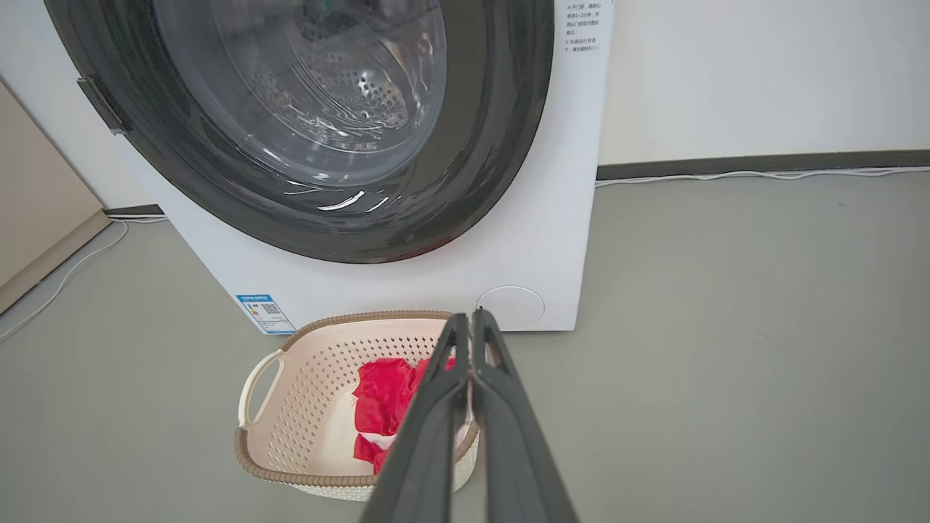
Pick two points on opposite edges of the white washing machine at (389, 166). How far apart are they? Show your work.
True size ≈ 57.3 cm
Edge pixels: (133, 166), (596, 166)
Size in pixels = 596 - 133 = 463 px
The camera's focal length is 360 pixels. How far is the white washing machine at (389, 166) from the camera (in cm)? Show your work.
Distance = focal length × true size / size in pixels = 360 × 57.3 / 463 = 44.6 cm
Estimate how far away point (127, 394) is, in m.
0.669
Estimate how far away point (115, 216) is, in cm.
126.2
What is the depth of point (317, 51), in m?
0.377
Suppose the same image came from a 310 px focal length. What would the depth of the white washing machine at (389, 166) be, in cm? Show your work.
Distance = focal length × true size / size in pixels = 310 × 57.3 / 463 = 38.4 cm
